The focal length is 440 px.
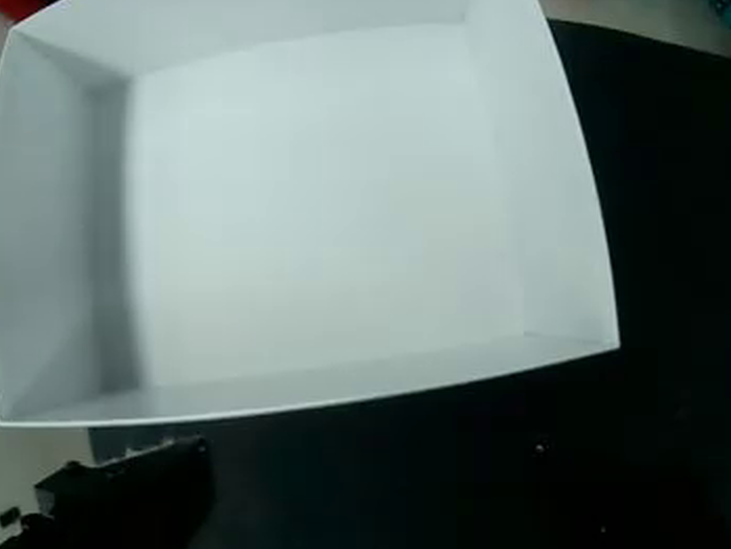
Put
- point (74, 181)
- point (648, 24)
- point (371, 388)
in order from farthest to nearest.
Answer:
point (648, 24) > point (74, 181) > point (371, 388)

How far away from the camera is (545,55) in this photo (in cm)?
22.5

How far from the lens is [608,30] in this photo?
371 mm

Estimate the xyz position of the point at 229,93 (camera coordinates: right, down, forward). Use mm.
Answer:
(-120, -162, 357)

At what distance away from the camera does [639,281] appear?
1.143ft

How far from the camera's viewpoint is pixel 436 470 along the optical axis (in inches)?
13.19

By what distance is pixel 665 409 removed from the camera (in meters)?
0.338

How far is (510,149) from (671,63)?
10.76 inches

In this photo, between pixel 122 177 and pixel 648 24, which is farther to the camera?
pixel 648 24

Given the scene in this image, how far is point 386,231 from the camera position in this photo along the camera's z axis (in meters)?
0.348

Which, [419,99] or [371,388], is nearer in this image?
[371,388]

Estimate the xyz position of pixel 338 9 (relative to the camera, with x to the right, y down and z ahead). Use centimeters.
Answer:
(-2.3, -22.4, 32.6)

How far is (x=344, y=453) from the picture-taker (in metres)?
0.336

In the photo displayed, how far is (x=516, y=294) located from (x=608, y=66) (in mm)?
262

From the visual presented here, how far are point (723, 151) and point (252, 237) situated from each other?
501 millimetres

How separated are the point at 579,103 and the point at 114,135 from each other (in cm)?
43.8

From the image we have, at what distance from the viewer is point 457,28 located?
0.364 metres

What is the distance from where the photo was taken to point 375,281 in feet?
1.133

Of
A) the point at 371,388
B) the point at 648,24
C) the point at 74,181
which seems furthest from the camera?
the point at 648,24

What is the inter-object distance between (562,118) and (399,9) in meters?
0.199

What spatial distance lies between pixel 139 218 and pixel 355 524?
12.65 inches

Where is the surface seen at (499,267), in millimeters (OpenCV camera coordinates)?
(108, -6, 347)
